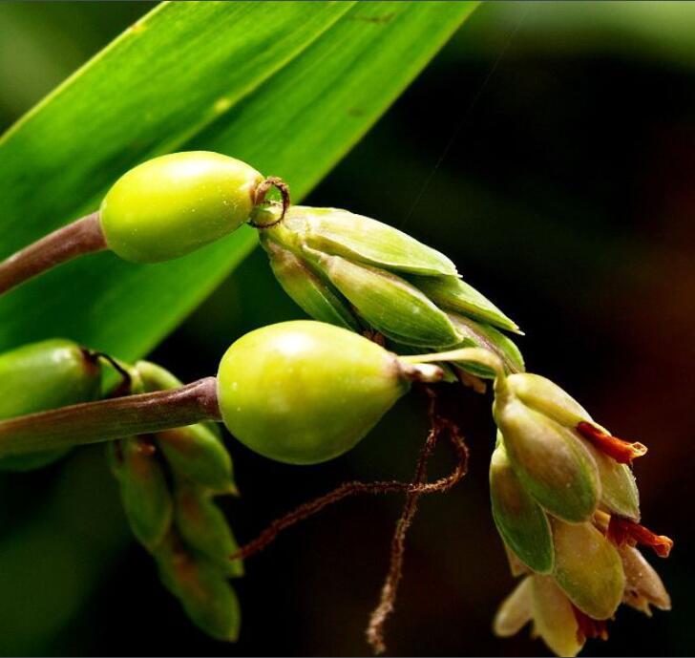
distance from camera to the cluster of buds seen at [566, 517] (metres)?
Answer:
0.072 m
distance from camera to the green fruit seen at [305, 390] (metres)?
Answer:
0.069 m
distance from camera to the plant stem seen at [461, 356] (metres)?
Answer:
0.070 m
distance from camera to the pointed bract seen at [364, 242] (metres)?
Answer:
0.077 m
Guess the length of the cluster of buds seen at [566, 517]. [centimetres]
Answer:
1.3 cm
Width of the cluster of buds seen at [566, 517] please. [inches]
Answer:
0.3 in
